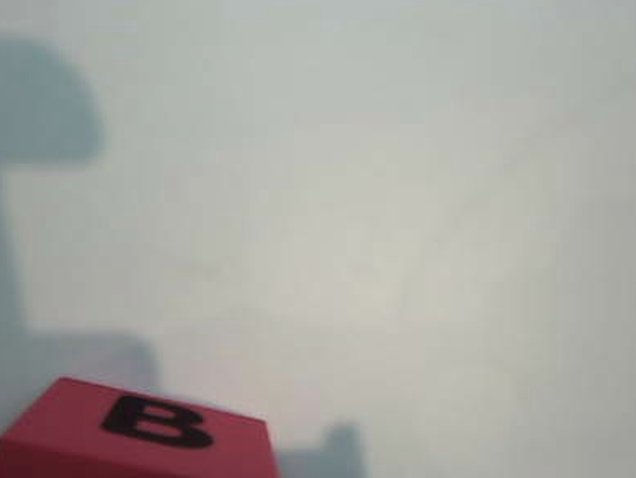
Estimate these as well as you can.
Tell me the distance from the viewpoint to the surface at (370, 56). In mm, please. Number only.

187

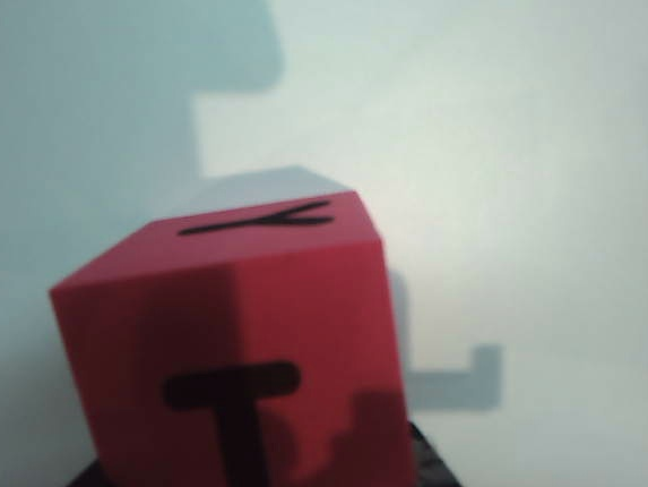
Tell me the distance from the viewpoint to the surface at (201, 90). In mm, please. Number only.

116

